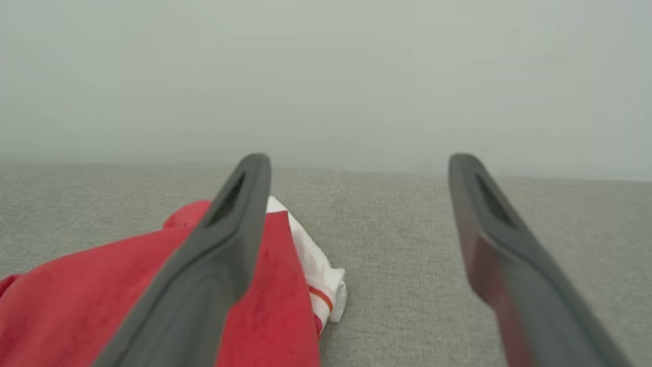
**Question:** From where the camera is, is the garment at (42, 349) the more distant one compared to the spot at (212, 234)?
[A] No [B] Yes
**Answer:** [B] Yes

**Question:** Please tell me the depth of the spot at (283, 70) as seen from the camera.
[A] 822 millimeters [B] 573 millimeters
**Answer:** [B] 573 millimeters

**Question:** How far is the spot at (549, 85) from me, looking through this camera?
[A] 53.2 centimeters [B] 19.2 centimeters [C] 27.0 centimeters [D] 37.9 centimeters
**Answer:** [A] 53.2 centimeters

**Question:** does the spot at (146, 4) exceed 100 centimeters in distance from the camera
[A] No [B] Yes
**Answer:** [A] No

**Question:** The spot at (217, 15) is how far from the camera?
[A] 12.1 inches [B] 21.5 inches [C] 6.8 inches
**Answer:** [B] 21.5 inches

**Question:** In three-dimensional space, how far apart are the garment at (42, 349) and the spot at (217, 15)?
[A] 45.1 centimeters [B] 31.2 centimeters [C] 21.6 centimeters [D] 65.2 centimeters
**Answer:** [A] 45.1 centimeters

